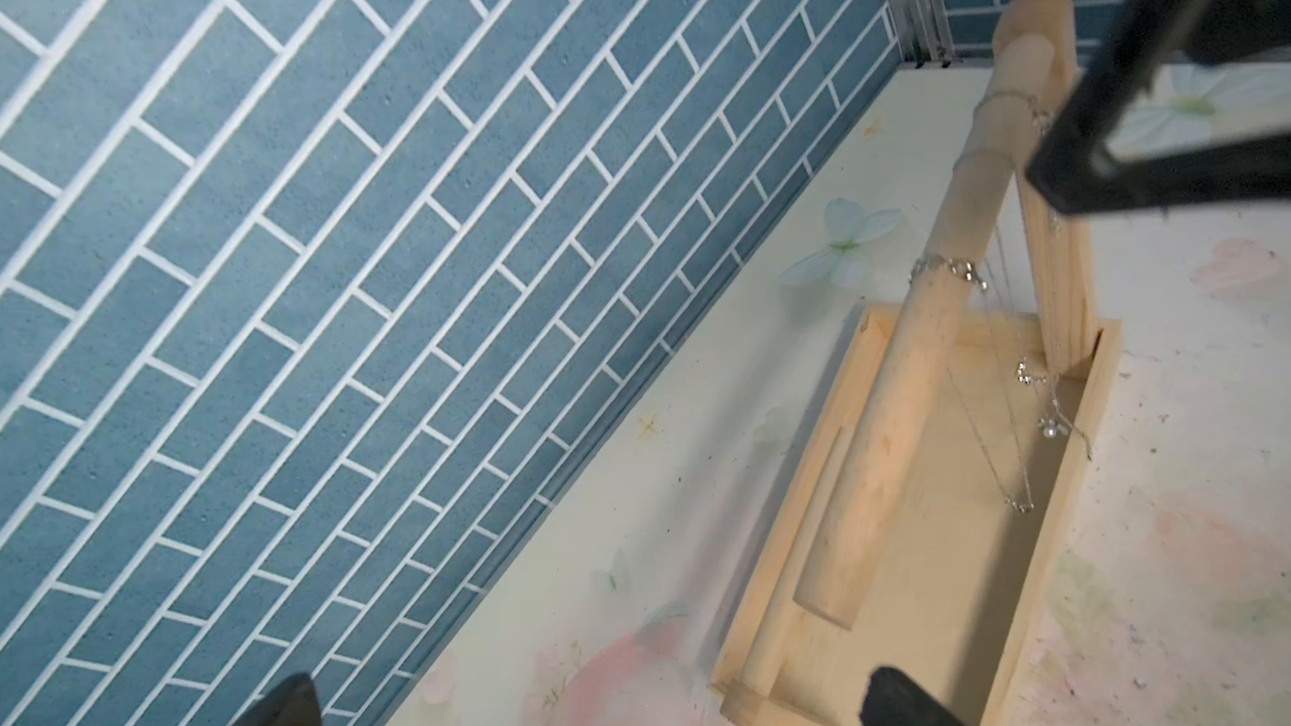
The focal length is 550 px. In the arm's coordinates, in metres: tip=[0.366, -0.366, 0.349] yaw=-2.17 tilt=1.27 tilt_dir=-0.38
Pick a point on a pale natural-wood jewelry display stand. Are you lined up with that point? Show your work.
Pale natural-wood jewelry display stand: at (929, 563)
Where the gripper would land if lowered straight down: below the image
Offset right in the image: about 0.040 m
Offset up in the image: about 0.124 m
Image right, in the arm's axes = (cos(yaw), sin(yaw)) = (cos(-2.17), sin(-2.17)) = (-0.564, -0.826)
Image up, in the arm's axes = (-sin(yaw), cos(yaw)) = (0.826, -0.564)
Move = offset right * image right + offset up * image up = 0.040 * (-0.564, -0.826) + 0.124 * (0.826, -0.564) = (0.080, -0.103) m
Goal = tip + move = (0.366, -0.366) + (0.080, -0.103) = (0.446, -0.469) m
Length of the move = sqrt(0.080^2 + (-0.103)^2) = 0.130 m
Lined up (within 0.02 m)? 0.130 >= 0.02, so no
